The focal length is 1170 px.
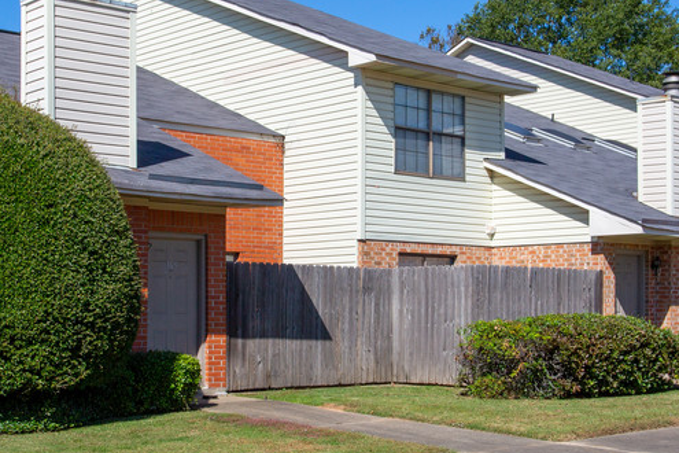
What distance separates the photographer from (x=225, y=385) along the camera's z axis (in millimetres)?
16937

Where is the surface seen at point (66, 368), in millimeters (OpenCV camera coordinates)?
(-2916, 1514, 12459)

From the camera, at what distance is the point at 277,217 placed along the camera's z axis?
22187mm

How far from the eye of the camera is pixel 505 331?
1708cm

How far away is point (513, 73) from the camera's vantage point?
34.7 meters

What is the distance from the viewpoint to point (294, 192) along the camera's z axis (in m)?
22.2

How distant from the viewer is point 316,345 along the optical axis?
59.5ft

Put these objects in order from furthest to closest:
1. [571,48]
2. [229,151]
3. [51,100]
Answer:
[571,48] → [229,151] → [51,100]

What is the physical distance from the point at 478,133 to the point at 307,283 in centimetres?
696

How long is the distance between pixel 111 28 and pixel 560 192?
9.87m

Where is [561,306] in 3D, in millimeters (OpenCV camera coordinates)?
(3798, 1362, 20390)

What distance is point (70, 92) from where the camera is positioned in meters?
15.3

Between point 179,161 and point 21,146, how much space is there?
441cm

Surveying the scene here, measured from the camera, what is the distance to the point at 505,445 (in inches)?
506

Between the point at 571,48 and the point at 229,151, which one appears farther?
the point at 571,48

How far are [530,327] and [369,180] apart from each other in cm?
526

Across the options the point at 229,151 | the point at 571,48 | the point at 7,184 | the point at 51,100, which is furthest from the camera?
the point at 571,48

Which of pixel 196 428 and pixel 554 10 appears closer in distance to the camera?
pixel 196 428

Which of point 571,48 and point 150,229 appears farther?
point 571,48

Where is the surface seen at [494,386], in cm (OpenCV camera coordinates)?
(221, 228, 1704)

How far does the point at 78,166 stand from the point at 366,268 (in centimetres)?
720

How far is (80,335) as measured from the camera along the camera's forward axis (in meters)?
12.5

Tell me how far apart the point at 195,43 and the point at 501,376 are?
10.8 m
